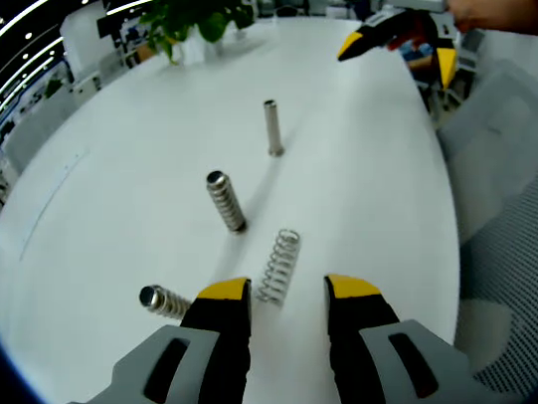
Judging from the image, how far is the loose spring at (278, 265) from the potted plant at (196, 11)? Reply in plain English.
Around 22.4 in.
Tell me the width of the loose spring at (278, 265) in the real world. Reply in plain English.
0.8 in, roughly.
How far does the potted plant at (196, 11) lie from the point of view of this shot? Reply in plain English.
Its depth is about 14.4 in.
